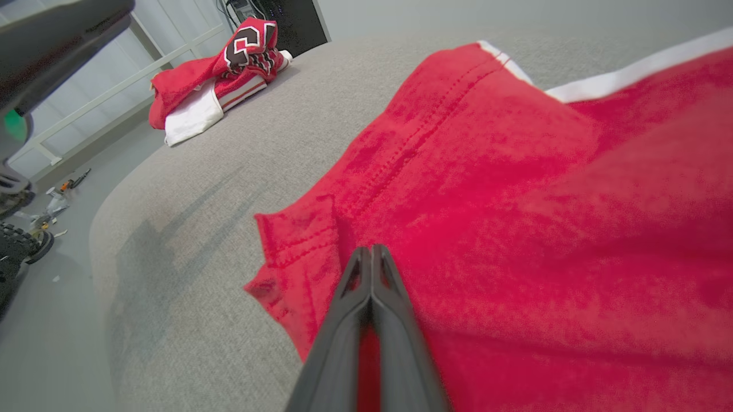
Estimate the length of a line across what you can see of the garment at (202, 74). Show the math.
True span ≈ 16.4 cm
Edges: (155, 95), (276, 42)
Span in the image = √((276 - 155)² + (95 - 42)²) = 132 px
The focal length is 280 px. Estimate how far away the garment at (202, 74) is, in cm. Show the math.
Depth = focal length · true span / span in the image = 280 · 16.4 / 132 = 34.8 cm
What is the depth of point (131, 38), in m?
1.853
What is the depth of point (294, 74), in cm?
37.4
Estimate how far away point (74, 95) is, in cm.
174.3
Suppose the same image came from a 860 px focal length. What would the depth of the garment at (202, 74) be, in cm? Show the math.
Depth = focal length · true span / span in the image = 860 · 16.4 / 132 = 106.8 cm
